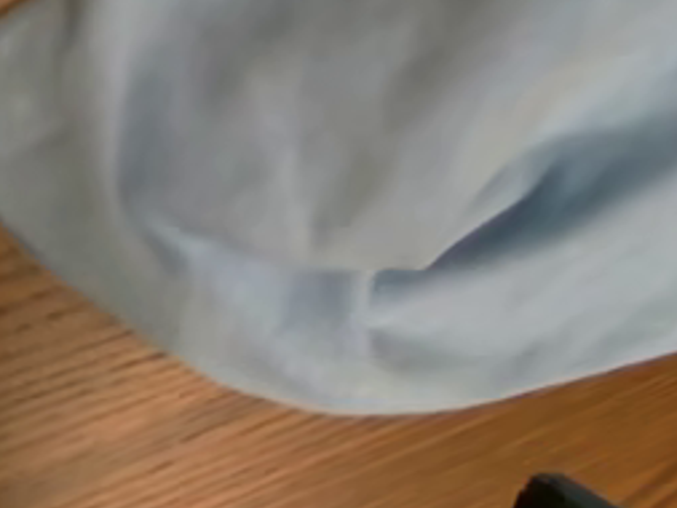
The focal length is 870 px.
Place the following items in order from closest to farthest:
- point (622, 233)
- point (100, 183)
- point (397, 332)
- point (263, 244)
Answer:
point (100, 183)
point (263, 244)
point (397, 332)
point (622, 233)

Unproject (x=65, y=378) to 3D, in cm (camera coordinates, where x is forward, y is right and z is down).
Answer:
(19.8, -6.4, 2.9)

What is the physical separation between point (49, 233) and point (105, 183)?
1.7 cm

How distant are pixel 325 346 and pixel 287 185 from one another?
0.149ft

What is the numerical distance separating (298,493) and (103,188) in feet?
0.344

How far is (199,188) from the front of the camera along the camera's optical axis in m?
0.195

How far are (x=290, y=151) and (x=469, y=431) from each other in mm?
106

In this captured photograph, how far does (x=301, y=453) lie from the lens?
237 millimetres

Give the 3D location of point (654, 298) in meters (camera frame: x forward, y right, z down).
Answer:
(0.273, 0.089, 0.012)

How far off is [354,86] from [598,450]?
150 mm

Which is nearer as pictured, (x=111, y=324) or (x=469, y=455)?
(x=111, y=324)

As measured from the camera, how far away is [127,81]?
0.178 m

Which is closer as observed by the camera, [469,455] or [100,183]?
[100,183]

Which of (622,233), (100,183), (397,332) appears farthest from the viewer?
(622,233)

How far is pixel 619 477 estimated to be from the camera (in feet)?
0.977

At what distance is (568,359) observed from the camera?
26.7cm

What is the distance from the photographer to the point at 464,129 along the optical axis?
0.222 metres

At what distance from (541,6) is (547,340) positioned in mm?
94

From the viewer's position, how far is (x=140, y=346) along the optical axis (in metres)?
0.203

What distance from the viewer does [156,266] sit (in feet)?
0.647

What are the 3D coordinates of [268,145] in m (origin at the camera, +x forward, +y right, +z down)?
(0.199, -0.016, -0.025)

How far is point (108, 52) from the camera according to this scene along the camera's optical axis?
0.572ft

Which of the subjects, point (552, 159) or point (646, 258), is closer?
point (552, 159)
